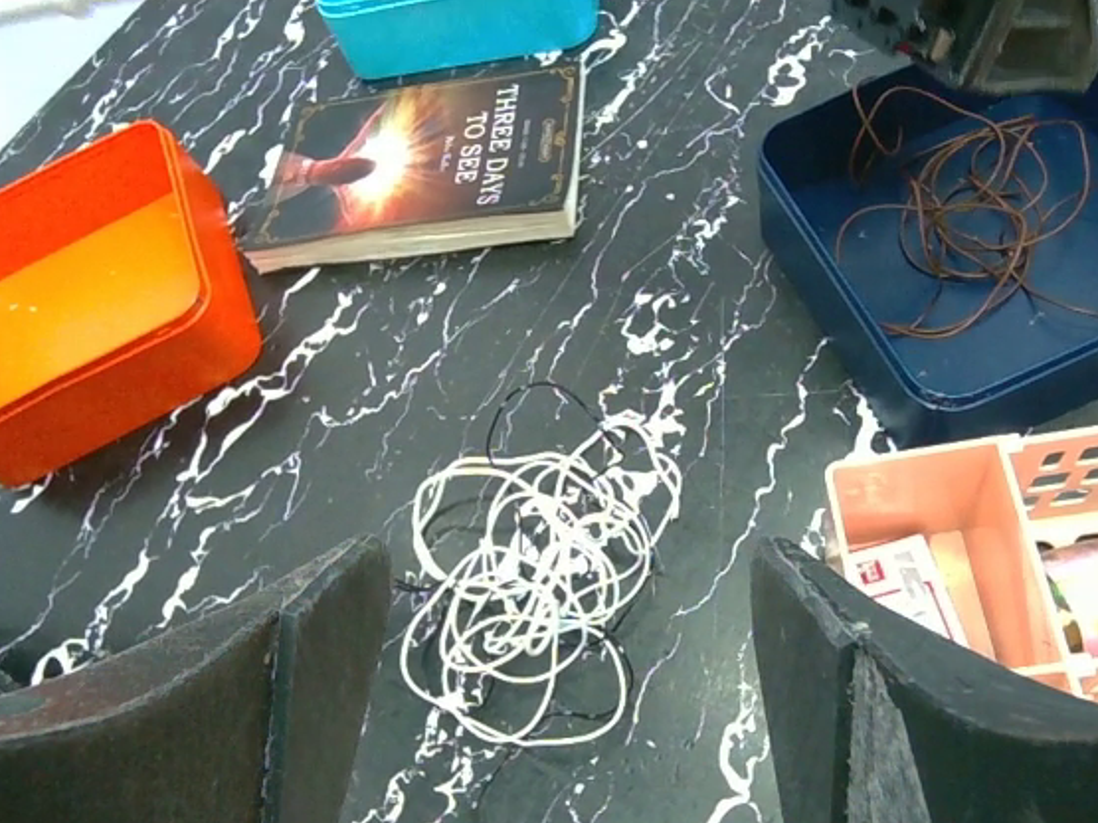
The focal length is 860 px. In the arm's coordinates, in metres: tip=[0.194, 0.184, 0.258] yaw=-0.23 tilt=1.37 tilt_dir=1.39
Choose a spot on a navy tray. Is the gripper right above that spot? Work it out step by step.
Navy tray: pixel (1081, 355)
Going straight down, the gripper lands at: (723, 766)
Gap right in the image ≈ 0.166 m
Gap up in the image ≈ 0.146 m
Image right, in the arm's axes = (cos(yaw), sin(yaw)) = (cos(-0.23), sin(-0.23)) = (0.974, -0.228)
Image up, in the arm's axes = (-sin(yaw), cos(yaw)) = (0.228, 0.974)
Move = gap right · image right + gap up · image up = 0.166 · (0.974, -0.228) + 0.146 · (0.228, 0.974) = (0.195, 0.104) m
Target = tip + move = (0.194, 0.184) + (0.195, 0.104) = (0.389, 0.288) m
Distance to move = √(0.195² + 0.104²) = 0.221 m
Lined up (within 0.02 m)? 0.221 ≥ 0.02, so no
